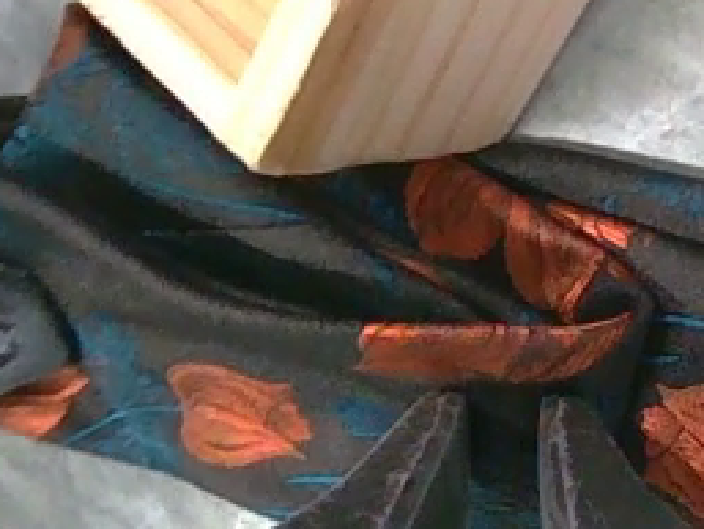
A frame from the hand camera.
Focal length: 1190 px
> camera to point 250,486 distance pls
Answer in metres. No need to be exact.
0.17
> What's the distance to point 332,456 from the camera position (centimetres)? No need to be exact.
16
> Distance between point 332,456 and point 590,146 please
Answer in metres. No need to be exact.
0.05
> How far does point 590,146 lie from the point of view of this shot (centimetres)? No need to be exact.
16
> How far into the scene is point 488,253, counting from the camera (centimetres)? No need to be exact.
15
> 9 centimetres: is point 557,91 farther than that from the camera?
Yes.
